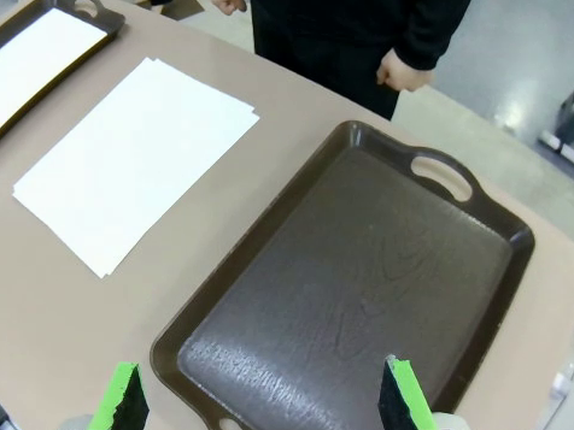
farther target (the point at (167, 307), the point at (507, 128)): the point at (507, 128)
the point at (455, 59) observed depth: 172cm
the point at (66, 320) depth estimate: 41cm
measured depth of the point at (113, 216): 47cm
